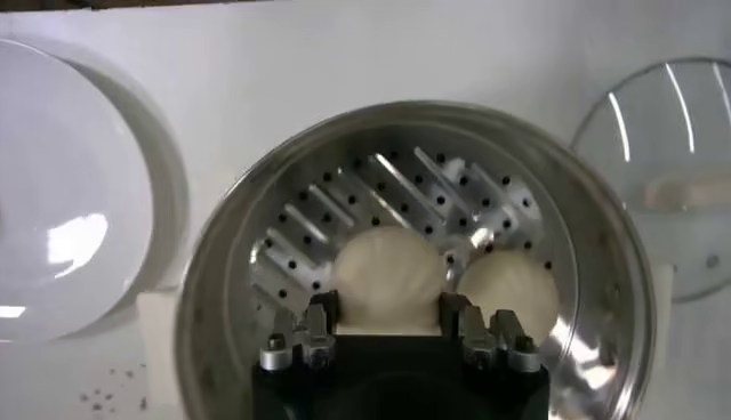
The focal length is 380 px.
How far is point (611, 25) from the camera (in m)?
0.44
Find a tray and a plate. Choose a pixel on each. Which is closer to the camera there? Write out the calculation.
Tray: pixel (394, 188), depth: about 28.6 cm
Plate: pixel (57, 218), depth: about 41.8 cm
Compare the depths: 28.6 < 41.8
Answer: tray
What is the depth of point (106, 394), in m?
0.46
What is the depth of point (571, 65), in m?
0.44
